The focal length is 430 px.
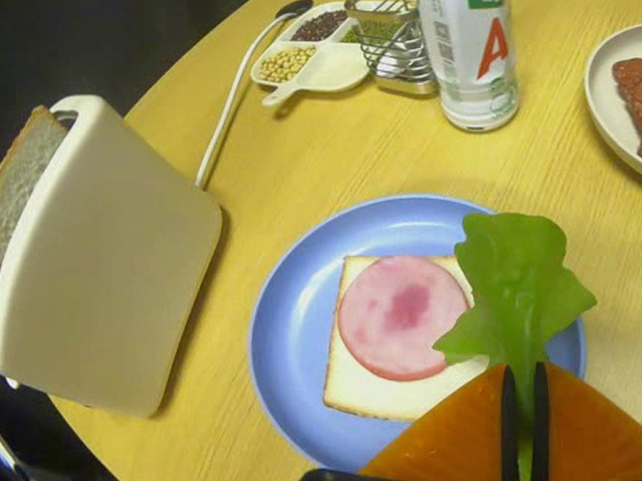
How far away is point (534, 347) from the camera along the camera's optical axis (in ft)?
0.429

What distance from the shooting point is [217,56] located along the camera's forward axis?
57.4 centimetres

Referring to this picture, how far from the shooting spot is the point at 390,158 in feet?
1.126

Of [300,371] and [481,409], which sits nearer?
[481,409]

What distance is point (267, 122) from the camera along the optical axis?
0.435 m

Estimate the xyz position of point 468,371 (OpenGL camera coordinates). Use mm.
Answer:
(71, -82, -212)

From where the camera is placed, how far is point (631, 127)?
0.251 m

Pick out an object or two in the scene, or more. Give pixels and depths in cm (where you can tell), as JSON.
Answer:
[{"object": "blue plate", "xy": [292, 328], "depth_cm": 29.0}, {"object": "bread", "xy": [362, 387], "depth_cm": 23.6}, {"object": "brown slice", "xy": [11, 188]}, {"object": "desk", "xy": [617, 255], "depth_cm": 22.5}, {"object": "toaster", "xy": [102, 275]}, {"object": "pink ham slice", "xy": [397, 315], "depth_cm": 24.1}]

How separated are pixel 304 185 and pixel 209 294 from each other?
0.133 meters

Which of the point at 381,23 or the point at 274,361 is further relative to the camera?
the point at 381,23

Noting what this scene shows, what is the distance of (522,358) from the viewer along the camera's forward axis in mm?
130

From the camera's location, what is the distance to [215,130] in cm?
46.7

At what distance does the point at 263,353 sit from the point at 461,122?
0.803 ft

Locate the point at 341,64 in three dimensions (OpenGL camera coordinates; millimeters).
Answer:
(8, 205, -421)

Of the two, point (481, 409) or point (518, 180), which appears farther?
point (518, 180)

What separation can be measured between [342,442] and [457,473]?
0.175 metres

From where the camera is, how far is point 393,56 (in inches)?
13.54

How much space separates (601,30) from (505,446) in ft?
1.458
